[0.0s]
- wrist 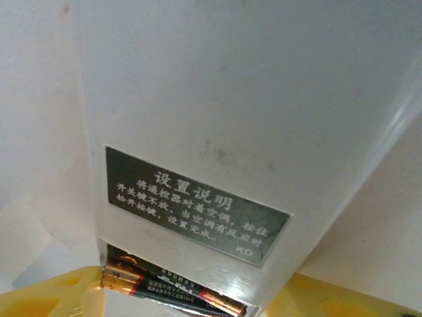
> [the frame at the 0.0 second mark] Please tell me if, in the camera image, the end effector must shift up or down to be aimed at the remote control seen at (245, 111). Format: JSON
{"answer": "up"}
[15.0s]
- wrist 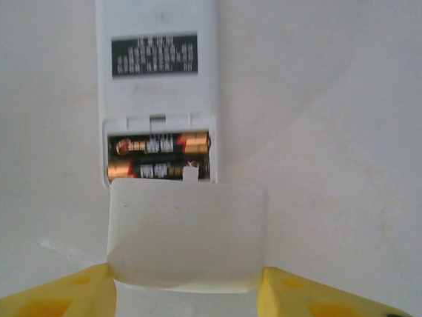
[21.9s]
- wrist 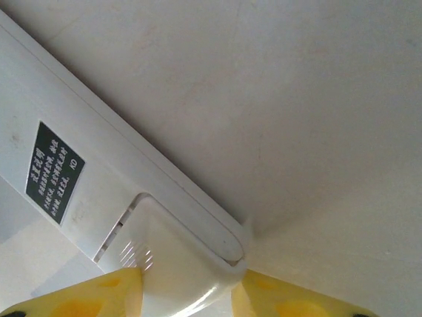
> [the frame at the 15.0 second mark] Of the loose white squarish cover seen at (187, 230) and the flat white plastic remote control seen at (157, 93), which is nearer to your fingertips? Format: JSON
{"answer": "loose white squarish cover"}
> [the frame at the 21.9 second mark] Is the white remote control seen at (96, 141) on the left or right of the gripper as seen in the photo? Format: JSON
{"answer": "left"}
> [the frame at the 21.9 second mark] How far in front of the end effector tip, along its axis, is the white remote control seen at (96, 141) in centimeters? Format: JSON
{"answer_cm": 0.7}
